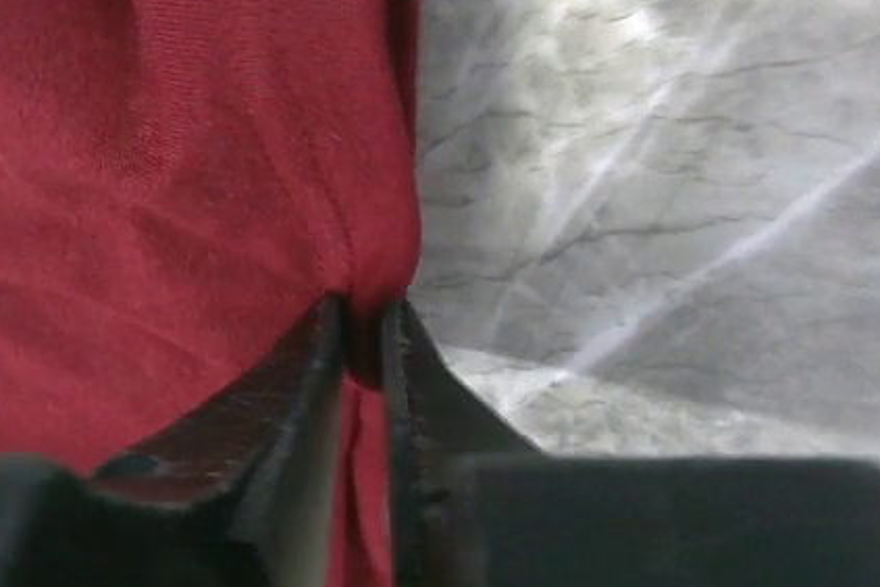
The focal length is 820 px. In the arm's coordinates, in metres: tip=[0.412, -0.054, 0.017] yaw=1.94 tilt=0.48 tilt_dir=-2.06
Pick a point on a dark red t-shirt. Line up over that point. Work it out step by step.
Dark red t-shirt: at (34, 182)
Going straight down, the gripper lands at: (368, 305)
Error right in the image ≈ -0.062 m
Error up in the image ≈ 0.021 m
Image right, in the arm's axes = (cos(yaw), sin(yaw)) = (cos(1.94), sin(1.94)) = (-0.361, 0.933)
Image up, in the arm's axes = (-sin(yaw), cos(yaw)) = (-0.933, -0.361)
Move = error right × image right + error up × image up = -0.062 × (-0.361, 0.933) + 0.021 × (-0.933, -0.361) = (0.003, -0.065) m
New position = tip + move = (0.412, -0.054) + (0.003, -0.065) = (0.415, -0.119) m
Distance to move = √(0.003² + (-0.065)²) = 0.065 m
Lined up before moving (within 0.02 m)? 0.065 ≥ 0.02, so no
